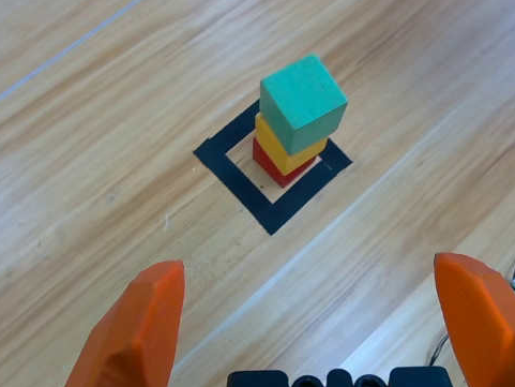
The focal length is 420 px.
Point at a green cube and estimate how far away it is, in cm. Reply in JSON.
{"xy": [303, 103], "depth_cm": 26.3}
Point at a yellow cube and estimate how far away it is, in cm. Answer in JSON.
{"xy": [287, 162], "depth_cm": 31.2}
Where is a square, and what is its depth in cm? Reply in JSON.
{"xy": [270, 213], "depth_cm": 36.9}
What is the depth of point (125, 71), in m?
0.386
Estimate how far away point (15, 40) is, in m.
0.385
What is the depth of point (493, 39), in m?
0.421
